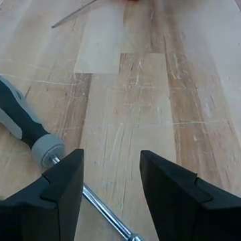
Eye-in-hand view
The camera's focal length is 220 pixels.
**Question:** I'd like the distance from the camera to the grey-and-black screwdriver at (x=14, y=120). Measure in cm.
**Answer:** 14.7 centimeters.

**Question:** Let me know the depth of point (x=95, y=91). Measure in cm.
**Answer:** 19.6 centimeters.

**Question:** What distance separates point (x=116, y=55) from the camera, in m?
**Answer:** 0.228 meters.

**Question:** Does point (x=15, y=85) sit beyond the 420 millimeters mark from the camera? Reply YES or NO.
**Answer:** NO.

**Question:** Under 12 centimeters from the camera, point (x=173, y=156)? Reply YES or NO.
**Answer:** NO.

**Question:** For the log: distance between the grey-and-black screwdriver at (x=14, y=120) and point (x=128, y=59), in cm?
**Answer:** 12.9 centimeters.

